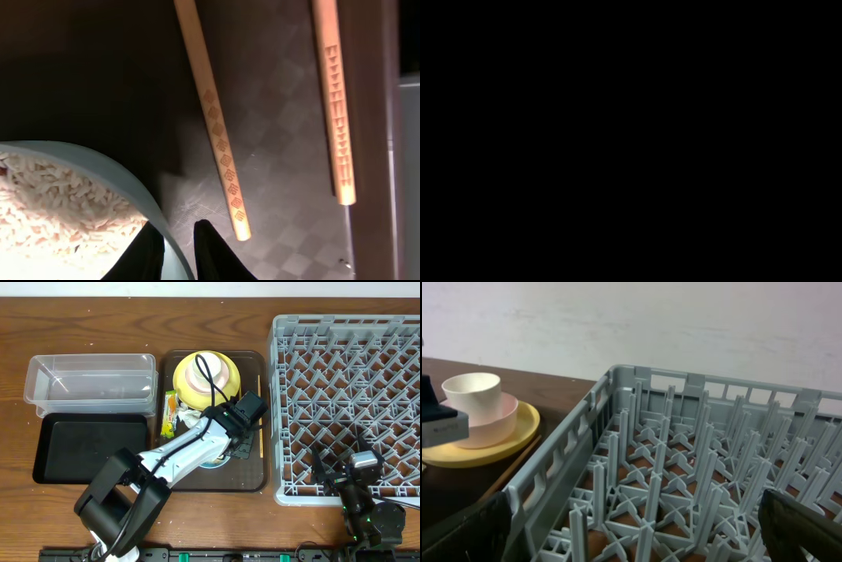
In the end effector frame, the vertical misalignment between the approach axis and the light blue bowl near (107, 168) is 1.8cm up.
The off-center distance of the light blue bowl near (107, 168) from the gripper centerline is 2.6cm to the left.
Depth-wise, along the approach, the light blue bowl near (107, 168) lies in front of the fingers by 1.6cm.
